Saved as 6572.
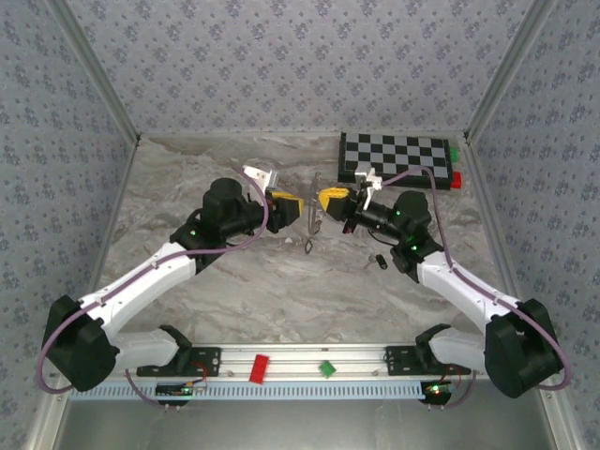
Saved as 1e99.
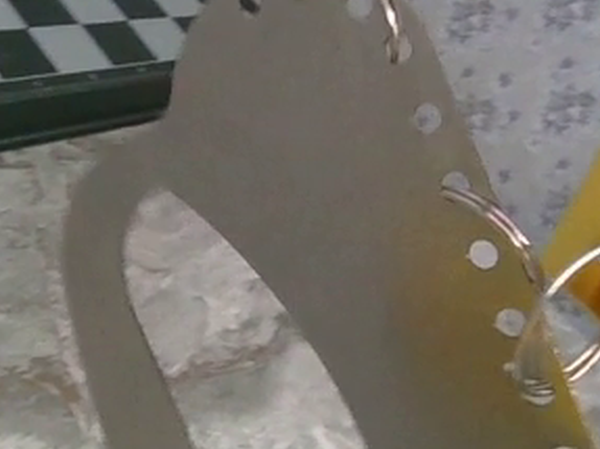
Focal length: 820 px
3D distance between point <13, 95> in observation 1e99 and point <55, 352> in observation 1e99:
14.8 cm
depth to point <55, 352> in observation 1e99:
40.8 cm
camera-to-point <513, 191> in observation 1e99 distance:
74.6 cm
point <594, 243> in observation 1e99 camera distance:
11.5 cm
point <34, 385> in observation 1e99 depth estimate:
39.1 cm
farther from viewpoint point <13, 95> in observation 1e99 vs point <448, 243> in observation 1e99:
point <13, 95> in observation 1e99
